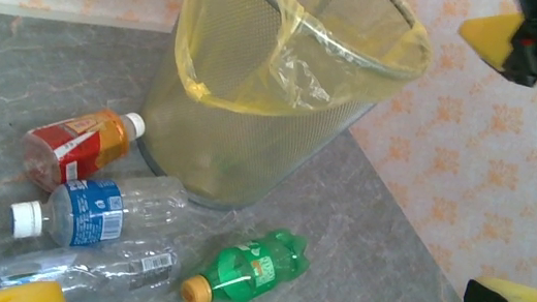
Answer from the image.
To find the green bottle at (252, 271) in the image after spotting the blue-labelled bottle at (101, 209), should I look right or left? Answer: Right.
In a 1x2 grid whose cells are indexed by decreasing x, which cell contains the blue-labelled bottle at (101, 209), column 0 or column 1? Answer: Column 1.
